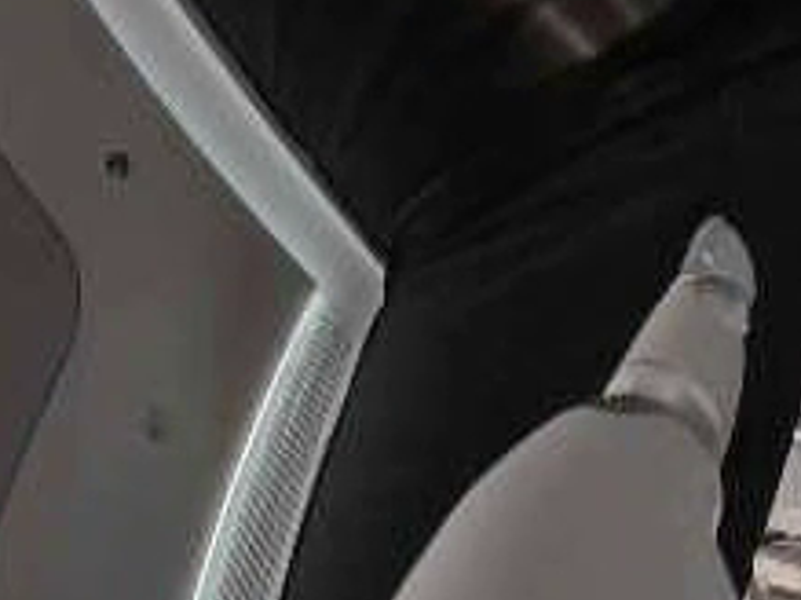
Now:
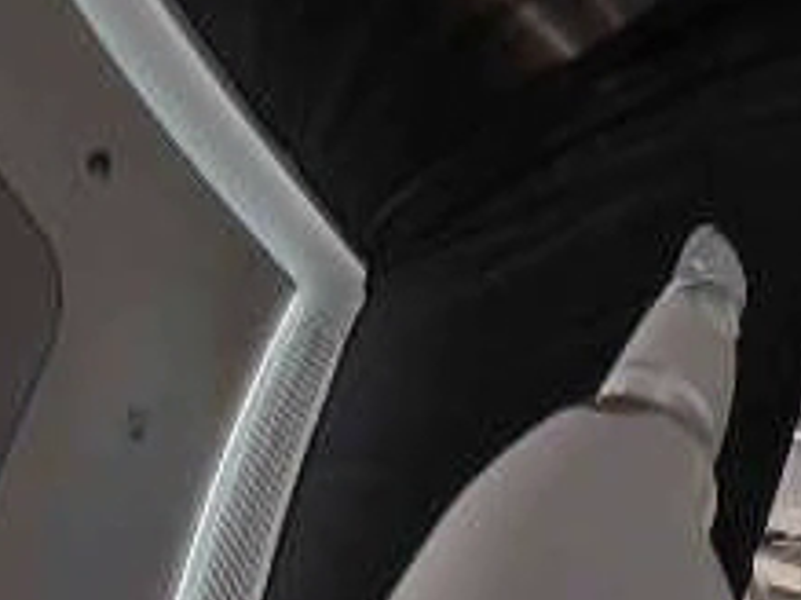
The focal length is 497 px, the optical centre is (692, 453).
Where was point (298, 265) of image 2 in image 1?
[317, 265]
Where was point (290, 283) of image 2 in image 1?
[310, 284]
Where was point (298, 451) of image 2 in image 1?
[316, 451]
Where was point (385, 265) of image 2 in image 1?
[404, 265]
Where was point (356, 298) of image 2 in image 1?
[375, 298]
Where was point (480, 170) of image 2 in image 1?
[499, 170]
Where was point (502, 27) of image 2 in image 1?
[520, 26]
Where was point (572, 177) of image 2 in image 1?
[591, 177]
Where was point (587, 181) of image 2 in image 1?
[605, 181]
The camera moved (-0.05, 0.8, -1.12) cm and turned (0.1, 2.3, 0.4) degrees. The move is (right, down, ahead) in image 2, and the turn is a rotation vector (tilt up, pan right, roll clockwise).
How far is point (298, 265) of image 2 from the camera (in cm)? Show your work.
In image 1: (317, 265)
Lens distortion: too large to triangulate
Depth by eye ~ 116.0 cm
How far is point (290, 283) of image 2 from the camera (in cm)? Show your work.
In image 1: (310, 284)
Lens distortion: too large to triangulate
Depth by eye ~ 114.6 cm
